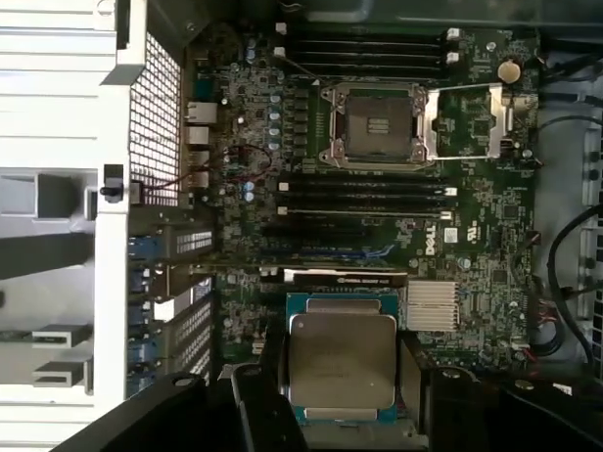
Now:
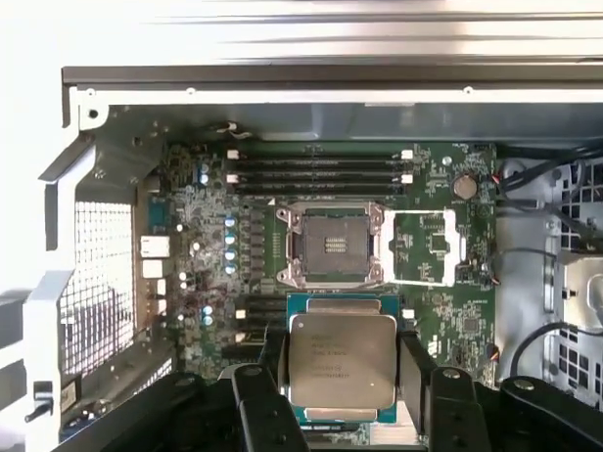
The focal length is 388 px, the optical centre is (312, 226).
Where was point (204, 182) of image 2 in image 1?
[249, 60]
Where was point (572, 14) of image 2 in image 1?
out of view
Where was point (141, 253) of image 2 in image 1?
[187, 119]
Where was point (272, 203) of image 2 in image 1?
[316, 83]
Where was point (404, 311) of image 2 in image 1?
[447, 189]
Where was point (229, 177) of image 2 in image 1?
[277, 49]
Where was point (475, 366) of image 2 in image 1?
[513, 252]
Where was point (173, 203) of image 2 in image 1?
[217, 80]
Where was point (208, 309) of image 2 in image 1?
[250, 185]
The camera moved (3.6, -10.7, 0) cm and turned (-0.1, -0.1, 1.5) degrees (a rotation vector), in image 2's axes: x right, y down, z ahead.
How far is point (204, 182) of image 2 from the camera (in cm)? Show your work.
Same point in image 1: (249, 60)
Lens distortion: small
Corrected for the turn = (249, 60) rotated by (0.1, 0.1, -1.5) degrees = (245, 61)
Parallax in y = 61 - 182 = -121 px
Pixels from centre = 61 - 226 = -165 px
Depth = (focal length * move down - pixels from centre * move ahead) / parallax = (388 * (-10.7) - (-165) * 0) / (-121) = (-4151.6 - 0) / (-121) = -4151.6 / (-121) = 34.3 cm
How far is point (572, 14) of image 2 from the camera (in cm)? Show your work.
Same point in image 1: out of view, so can't triangulate
Depth ~ 18.9 cm
